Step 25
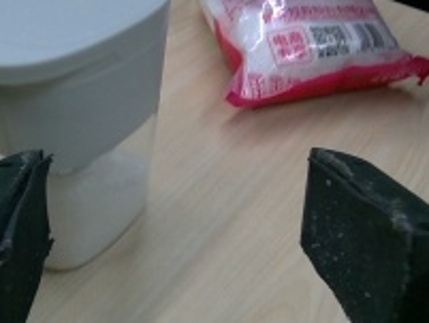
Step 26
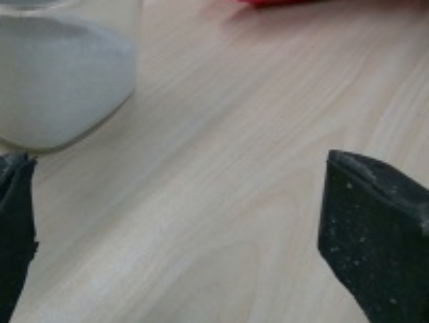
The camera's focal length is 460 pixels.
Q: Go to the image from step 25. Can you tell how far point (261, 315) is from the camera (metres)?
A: 0.210 meters
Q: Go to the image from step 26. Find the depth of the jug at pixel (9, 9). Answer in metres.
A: 0.133 meters
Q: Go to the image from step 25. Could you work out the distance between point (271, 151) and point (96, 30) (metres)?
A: 0.173 meters
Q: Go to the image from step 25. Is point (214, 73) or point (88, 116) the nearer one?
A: point (88, 116)
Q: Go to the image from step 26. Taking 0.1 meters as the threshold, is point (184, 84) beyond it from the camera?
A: yep
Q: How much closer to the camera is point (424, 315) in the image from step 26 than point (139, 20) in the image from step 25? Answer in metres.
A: 0.075 meters
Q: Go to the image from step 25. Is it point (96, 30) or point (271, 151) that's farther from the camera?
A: point (271, 151)
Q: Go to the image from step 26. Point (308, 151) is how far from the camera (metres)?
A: 0.215 meters
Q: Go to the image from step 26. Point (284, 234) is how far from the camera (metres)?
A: 0.181 meters
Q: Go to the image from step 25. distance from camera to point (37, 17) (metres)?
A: 0.139 meters
